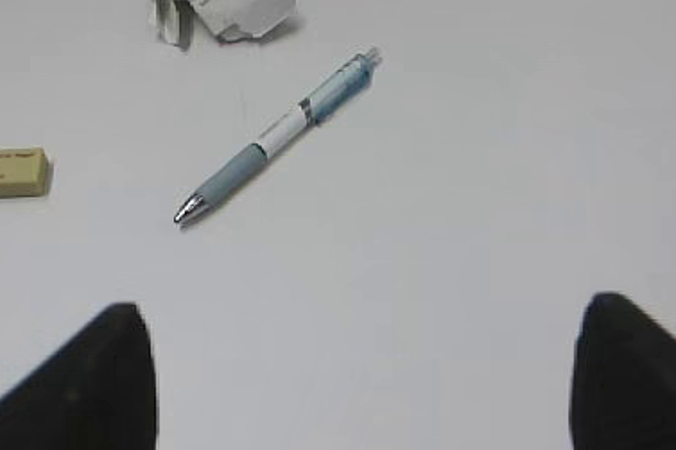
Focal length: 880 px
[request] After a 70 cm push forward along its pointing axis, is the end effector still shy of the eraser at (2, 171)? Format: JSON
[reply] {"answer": false}
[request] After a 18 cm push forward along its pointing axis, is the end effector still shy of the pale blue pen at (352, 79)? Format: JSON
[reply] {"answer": true}
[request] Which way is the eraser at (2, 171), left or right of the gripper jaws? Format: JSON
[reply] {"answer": "left"}
